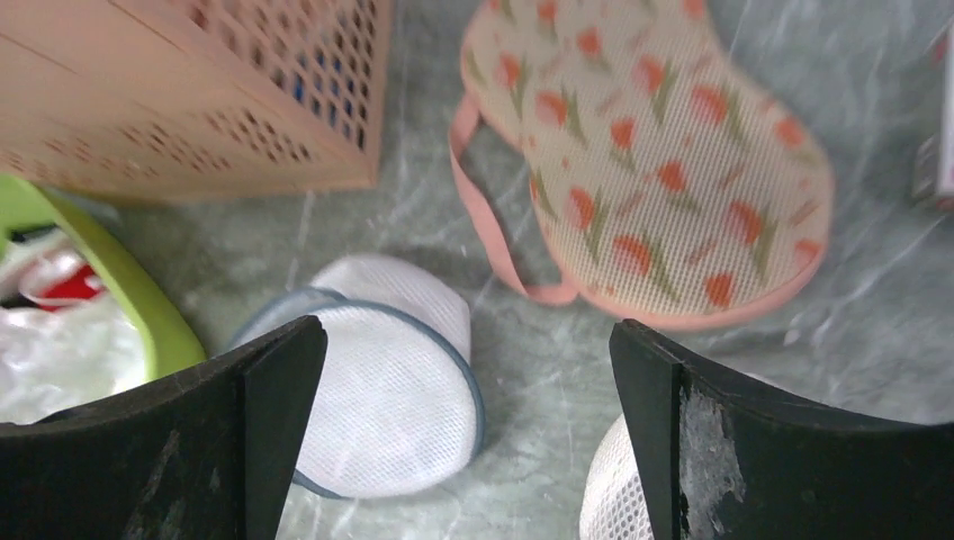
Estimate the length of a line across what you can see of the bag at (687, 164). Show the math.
Real size ≈ 26.2 cm
Edges: (452, 164), (828, 164)
Size in pixels = 828 − 452 = 376 px
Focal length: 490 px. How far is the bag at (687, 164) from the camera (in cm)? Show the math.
Distance = focal length × real size ÷ size in pixels = 490 × 26.2 ÷ 376 = 34.1 cm
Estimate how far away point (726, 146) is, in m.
0.313
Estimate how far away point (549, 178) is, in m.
0.343
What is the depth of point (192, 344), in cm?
44.2
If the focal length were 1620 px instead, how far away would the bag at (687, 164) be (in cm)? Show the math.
Distance = focal length × real size ÷ size in pixels = 1620 × 26.2 ÷ 376 = 112.9 cm
